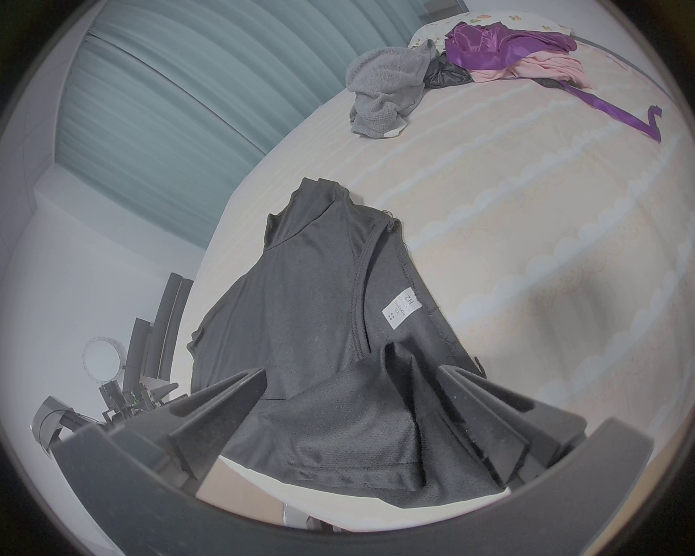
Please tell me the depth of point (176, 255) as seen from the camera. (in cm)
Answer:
180.3 cm.
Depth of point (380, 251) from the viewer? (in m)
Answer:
0.178 m.
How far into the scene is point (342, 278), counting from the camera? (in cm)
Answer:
19.1 cm.
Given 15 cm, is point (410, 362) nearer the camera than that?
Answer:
Yes.
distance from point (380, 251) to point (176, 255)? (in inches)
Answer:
105.9 in.
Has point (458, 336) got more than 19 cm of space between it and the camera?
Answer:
No.
